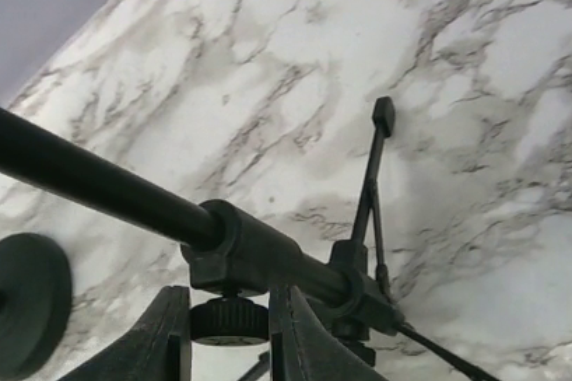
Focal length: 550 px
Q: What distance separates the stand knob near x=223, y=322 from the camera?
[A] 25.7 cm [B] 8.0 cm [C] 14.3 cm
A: [C] 14.3 cm
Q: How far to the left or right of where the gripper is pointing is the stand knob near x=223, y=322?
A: Left: 0.3 cm.
